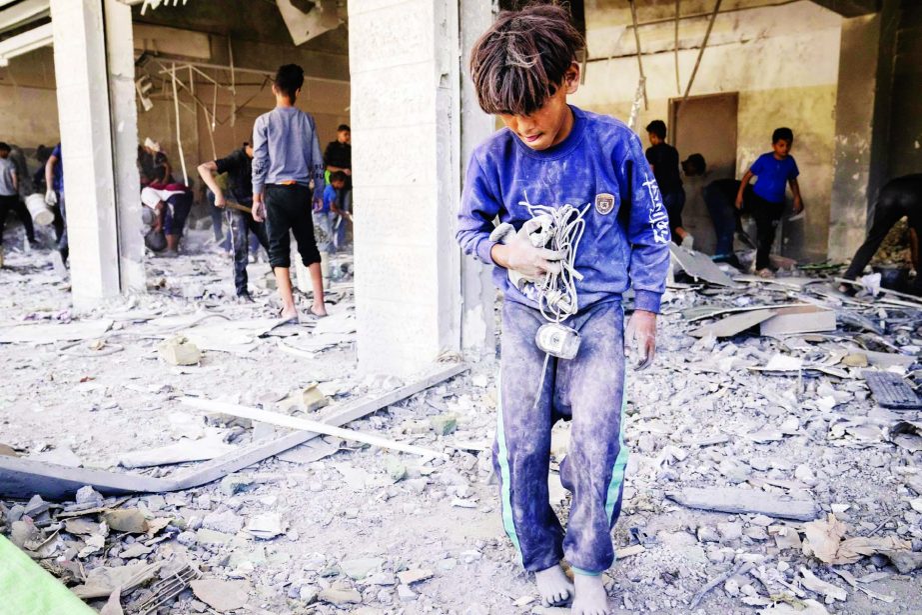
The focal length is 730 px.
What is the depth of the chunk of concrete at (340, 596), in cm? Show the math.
Edges: (318, 596), (362, 598)
True span ≈ 15.1 cm
Apparent span = √((362 - 318)² + (598 - 596)²) = 44 px
Depth = focal length × true span / apparent span = 730 × 15.1 / 44 = 250.5 cm
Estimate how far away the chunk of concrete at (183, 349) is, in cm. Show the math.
Edges: (157, 351), (201, 351)
True span ≈ 33.2 cm
Apparent span = 201 - 157 = 44 px
Depth = focal length × true span / apparent span = 730 × 33.2 / 44 = 550.8 cm
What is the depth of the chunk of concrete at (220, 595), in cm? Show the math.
Edges: (190, 585), (250, 590)
True span ≈ 20.4 cm
Apparent span = √((250 - 190)² + (590 - 585)²) = 60 px
Depth = focal length × true span / apparent span = 730 × 20.4 / 60 = 248.2 cm
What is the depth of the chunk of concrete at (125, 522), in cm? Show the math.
Edges: (104, 520), (147, 520)
True span ≈ 17.1 cm
Apparent span = 147 - 104 = 43 px
Depth = focal length × true span / apparent span = 730 × 17.1 / 43 = 290.3 cm
